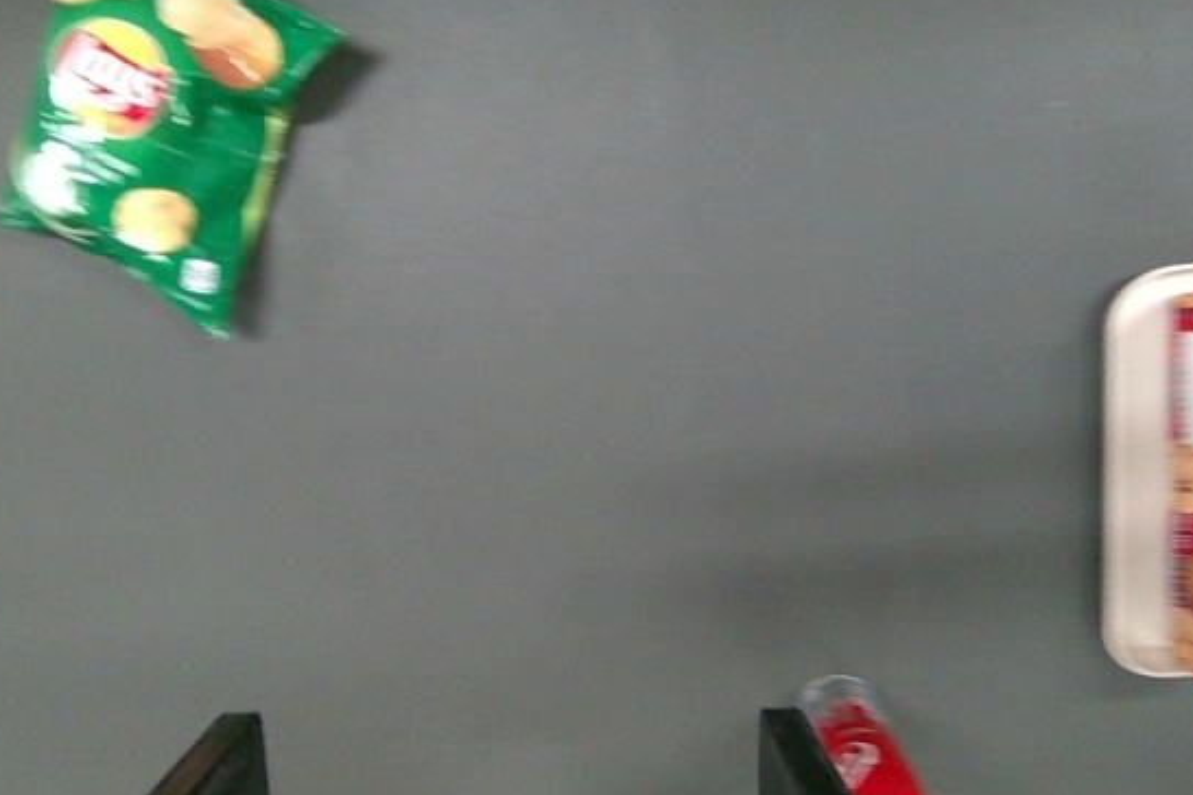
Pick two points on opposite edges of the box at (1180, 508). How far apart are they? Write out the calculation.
Physical span ≈ 26.8 cm
Endpoints: (1180, 265), (1180, 678)
Span in the image = 678 − 265 = 413 px
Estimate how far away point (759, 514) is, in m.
0.563
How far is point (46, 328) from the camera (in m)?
0.580
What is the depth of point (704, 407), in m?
0.551
